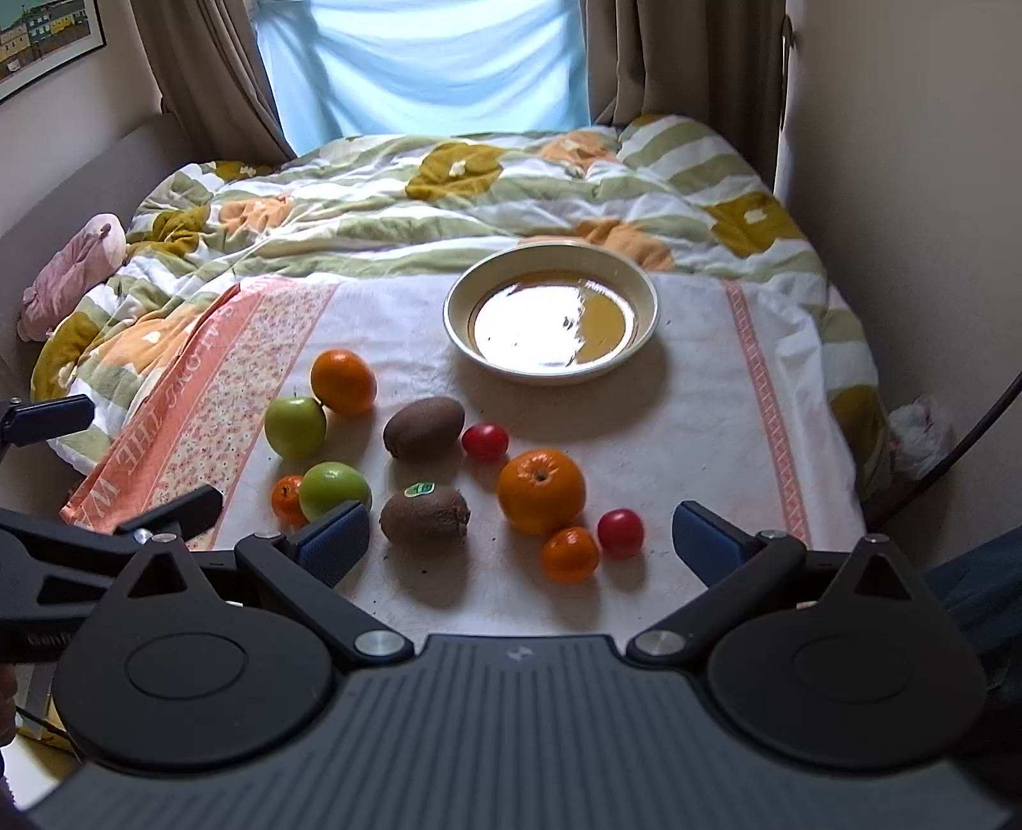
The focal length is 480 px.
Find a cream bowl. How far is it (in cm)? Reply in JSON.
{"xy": [646, 301], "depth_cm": 43.9}
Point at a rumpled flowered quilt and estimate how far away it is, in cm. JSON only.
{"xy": [448, 186], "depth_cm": 104.4}
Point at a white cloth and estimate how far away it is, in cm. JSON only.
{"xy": [671, 422], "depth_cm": 37.2}
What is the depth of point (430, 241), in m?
0.953
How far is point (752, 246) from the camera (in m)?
0.821
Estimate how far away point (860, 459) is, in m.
0.570
